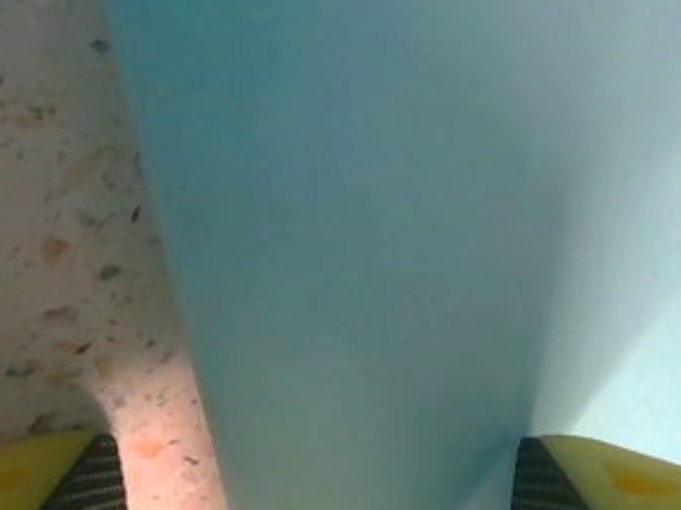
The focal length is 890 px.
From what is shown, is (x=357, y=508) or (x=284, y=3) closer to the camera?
(x=284, y=3)

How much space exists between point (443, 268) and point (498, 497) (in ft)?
0.124

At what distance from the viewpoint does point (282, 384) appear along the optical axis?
99 mm

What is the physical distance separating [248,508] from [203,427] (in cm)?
1.4

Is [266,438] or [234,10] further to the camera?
[266,438]

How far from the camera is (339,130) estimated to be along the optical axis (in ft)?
0.288

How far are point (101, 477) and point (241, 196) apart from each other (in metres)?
0.031

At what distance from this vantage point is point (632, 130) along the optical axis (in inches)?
4.09

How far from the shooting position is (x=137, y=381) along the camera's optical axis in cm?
9.2

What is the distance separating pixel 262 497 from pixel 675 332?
6.0cm

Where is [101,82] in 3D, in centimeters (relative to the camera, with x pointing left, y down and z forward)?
(2.1, -1.5, 7.6)

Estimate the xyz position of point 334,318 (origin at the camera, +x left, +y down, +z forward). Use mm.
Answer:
(1, 7, 97)

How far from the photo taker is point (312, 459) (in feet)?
0.344

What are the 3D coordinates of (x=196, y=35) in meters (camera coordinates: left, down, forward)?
(0.013, -0.020, 0.077)

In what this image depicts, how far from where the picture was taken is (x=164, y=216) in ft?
0.277

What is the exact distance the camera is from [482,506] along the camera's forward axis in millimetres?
121

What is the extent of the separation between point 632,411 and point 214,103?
77 mm

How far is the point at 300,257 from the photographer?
0.302 feet

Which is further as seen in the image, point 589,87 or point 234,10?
point 589,87

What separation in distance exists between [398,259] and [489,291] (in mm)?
14

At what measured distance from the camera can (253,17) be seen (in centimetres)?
7.9
